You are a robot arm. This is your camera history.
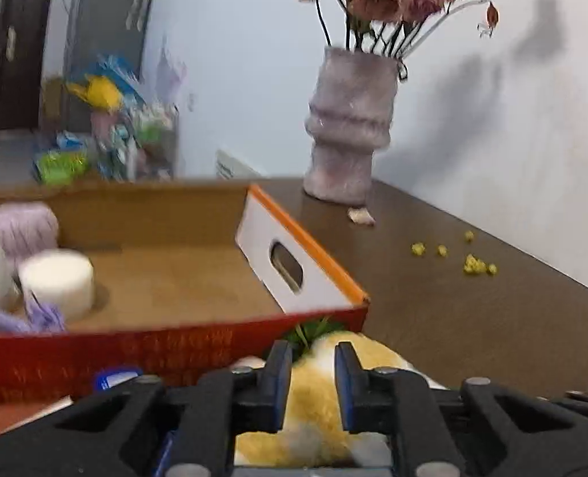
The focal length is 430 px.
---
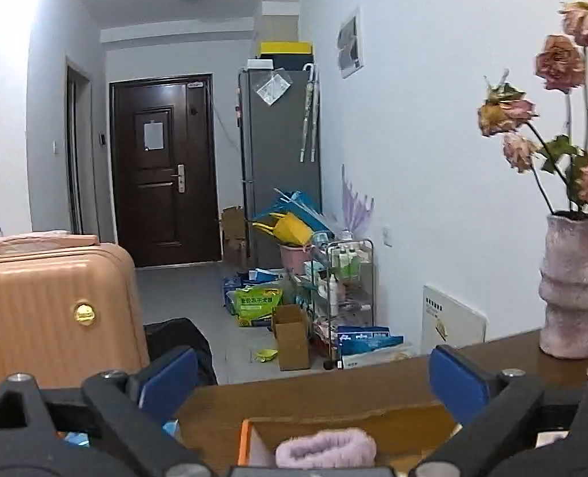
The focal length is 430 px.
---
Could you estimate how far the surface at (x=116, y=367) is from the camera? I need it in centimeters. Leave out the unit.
45.2

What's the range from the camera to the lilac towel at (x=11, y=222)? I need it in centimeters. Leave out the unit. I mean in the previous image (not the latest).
30.3

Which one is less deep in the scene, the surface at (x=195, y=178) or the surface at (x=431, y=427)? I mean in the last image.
surface at (x=431, y=427)

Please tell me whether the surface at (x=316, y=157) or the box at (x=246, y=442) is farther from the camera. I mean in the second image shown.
surface at (x=316, y=157)

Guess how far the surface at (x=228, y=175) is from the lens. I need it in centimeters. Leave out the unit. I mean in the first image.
152.4

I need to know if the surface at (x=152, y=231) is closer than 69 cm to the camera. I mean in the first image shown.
Yes.

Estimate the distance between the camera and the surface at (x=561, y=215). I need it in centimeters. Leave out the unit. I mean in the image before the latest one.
56.4

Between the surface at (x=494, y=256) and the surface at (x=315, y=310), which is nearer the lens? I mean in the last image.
surface at (x=494, y=256)

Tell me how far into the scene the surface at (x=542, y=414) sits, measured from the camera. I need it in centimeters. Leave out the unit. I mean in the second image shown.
8.0

